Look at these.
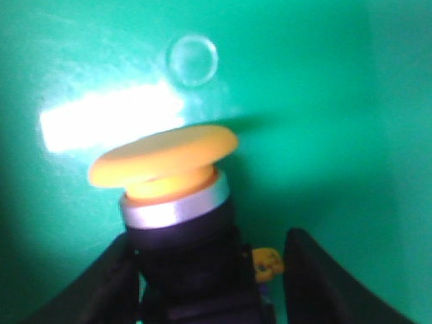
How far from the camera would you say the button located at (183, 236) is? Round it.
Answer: Around 0.10 metres
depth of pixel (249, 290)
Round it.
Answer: Around 0.08 metres
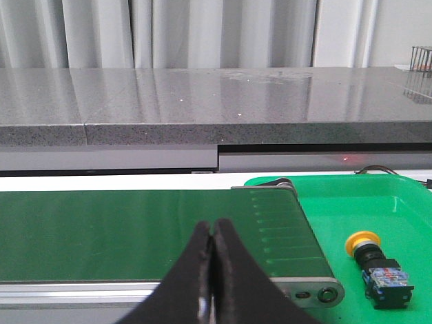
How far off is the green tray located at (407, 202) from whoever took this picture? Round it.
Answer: Around 0.50 metres
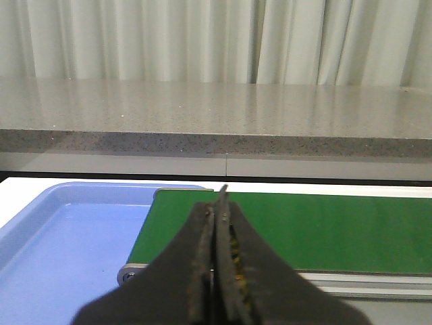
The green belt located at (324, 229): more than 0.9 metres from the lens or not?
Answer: No
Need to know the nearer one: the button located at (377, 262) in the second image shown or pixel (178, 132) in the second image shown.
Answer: The button located at (377, 262) in the second image shown
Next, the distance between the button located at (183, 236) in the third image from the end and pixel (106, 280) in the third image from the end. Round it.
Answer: Around 0.02 metres
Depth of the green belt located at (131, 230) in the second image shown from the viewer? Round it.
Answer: Around 0.34 metres
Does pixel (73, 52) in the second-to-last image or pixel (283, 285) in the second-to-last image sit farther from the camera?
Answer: Pixel (73, 52) in the second-to-last image
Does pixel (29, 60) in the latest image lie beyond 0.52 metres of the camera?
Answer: Yes
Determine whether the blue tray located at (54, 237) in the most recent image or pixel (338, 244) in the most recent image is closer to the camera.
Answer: Pixel (338, 244) in the most recent image
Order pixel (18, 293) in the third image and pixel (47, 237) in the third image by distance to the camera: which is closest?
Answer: Pixel (18, 293) in the third image
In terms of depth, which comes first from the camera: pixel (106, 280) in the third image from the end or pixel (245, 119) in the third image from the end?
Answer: Pixel (106, 280) in the third image from the end
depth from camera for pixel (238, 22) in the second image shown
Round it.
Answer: Around 1.13 metres
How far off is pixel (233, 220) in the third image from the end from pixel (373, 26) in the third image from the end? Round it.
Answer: Around 0.07 metres
